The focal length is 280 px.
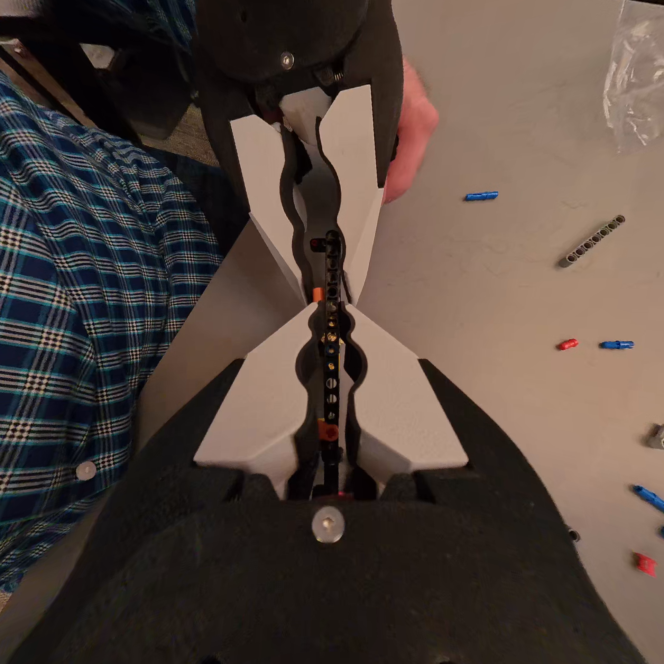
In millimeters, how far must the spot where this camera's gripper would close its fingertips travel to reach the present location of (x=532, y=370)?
152

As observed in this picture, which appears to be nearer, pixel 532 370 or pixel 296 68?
pixel 296 68

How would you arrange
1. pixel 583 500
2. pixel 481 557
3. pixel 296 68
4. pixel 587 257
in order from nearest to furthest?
pixel 481 557, pixel 296 68, pixel 583 500, pixel 587 257

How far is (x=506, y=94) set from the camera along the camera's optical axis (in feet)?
0.83

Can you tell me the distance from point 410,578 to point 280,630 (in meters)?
0.02

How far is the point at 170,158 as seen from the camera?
0.974ft

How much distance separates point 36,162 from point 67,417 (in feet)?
0.48

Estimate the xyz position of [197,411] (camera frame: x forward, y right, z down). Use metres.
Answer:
(0.075, -0.036, 0.021)

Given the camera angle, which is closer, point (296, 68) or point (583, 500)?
point (296, 68)

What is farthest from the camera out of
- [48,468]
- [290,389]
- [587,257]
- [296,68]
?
[587,257]

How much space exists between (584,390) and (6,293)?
1.102ft

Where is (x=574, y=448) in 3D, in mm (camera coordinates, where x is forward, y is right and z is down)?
(181, 158, 75)

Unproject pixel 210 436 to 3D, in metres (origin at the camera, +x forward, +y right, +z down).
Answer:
(0.069, -0.030, 0.026)

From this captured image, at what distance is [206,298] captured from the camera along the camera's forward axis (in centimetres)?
23.5

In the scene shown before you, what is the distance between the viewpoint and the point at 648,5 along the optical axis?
0.836ft

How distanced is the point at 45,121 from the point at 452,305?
1.035 feet

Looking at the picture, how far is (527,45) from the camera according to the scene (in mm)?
264

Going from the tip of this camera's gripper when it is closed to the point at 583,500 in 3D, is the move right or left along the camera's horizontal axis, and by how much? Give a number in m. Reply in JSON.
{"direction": "right", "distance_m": 0.156}

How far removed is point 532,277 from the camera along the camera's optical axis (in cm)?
21.1

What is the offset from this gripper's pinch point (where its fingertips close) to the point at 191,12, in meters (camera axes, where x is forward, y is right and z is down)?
(0.037, -0.096, -0.203)

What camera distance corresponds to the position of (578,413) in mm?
185

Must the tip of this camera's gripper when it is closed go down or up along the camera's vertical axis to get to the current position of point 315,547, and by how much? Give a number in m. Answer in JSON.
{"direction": "down", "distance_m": 0.051}

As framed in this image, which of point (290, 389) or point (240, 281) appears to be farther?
point (240, 281)

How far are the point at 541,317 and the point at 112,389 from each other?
0.997ft

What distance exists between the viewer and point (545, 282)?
209 mm

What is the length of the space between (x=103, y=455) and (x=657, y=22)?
56.9 cm

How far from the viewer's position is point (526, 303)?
207 mm
